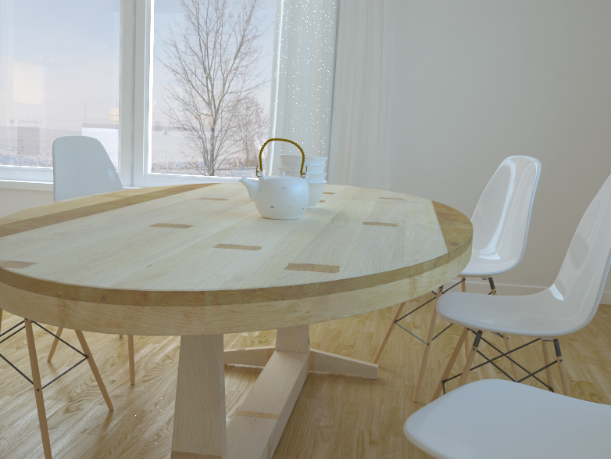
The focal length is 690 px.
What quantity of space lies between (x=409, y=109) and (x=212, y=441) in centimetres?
308

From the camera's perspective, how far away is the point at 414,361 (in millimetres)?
2977

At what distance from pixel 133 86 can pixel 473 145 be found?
2.23 meters

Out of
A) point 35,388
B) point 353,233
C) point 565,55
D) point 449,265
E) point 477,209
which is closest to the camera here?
point 449,265

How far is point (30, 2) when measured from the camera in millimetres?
4572

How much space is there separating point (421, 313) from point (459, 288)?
623 mm

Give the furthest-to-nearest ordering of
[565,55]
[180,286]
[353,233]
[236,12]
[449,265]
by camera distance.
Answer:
[236,12] → [565,55] → [353,233] → [449,265] → [180,286]

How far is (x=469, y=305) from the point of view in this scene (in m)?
2.09

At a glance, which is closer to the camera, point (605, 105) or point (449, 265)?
point (449, 265)

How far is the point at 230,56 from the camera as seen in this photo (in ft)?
14.5

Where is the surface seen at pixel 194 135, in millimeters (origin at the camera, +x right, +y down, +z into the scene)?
(-730, -615, 4525)

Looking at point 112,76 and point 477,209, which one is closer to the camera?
point 477,209

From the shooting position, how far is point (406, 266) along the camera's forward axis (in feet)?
4.09

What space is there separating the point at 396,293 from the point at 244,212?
2.61ft

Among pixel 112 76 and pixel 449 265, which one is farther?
pixel 112 76

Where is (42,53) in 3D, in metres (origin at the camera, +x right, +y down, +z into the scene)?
(-1.76, -1.17, 4.60)

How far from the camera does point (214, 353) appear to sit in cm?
146

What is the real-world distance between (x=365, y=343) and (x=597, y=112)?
2.07 m

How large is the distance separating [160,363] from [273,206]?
131cm

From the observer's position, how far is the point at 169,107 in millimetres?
4528

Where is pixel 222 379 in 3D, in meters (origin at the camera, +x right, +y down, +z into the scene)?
(-0.18, 0.32, 1.48)

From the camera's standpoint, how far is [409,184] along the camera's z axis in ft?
14.0

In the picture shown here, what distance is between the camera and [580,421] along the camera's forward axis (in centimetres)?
126
